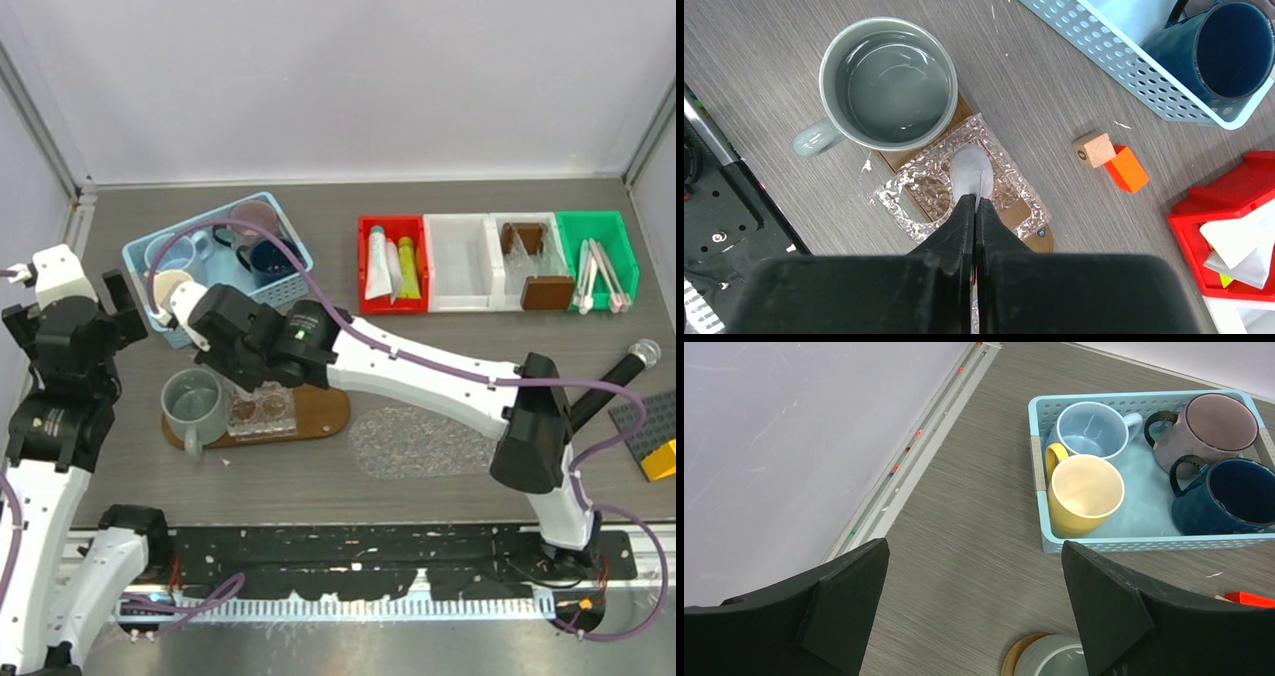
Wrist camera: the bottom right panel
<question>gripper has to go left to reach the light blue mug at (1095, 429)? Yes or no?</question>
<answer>No</answer>
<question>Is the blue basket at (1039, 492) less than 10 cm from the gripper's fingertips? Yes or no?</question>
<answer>No</answer>
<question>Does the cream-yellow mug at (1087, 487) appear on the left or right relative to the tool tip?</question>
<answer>Right</answer>
